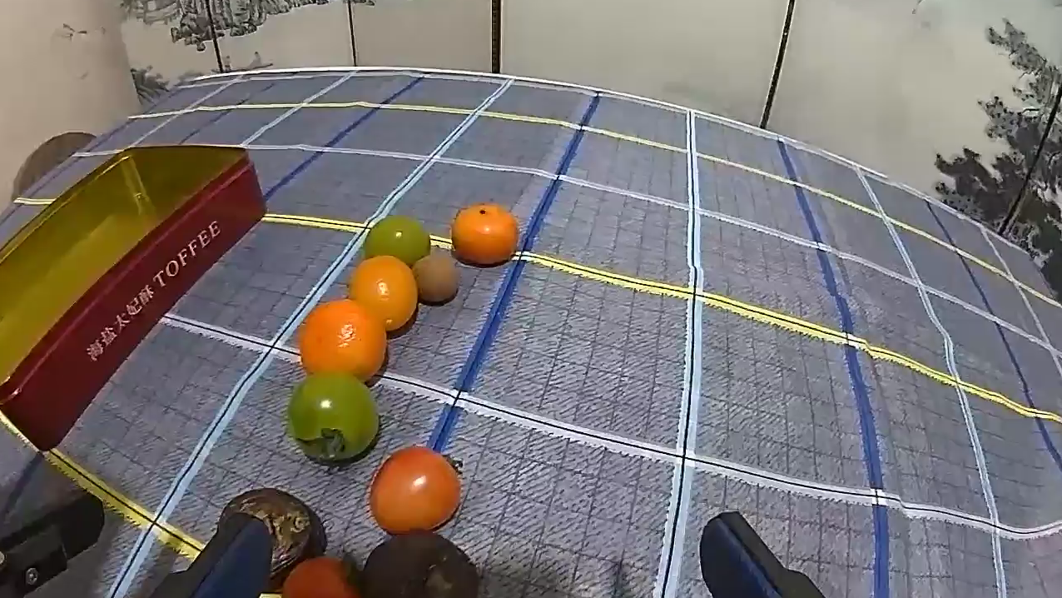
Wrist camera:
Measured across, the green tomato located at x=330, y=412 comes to 4 cm.
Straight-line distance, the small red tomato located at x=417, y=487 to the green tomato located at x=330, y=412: 5 cm.
